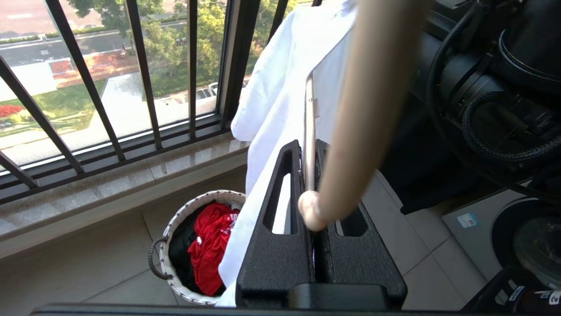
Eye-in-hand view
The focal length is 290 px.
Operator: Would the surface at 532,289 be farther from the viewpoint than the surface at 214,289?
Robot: no
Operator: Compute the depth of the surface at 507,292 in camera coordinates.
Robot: 42.8 centimetres
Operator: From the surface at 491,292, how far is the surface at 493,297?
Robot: 0.7 centimetres
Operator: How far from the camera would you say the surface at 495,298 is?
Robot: 42.3 centimetres
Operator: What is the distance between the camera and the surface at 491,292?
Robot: 42.6 centimetres
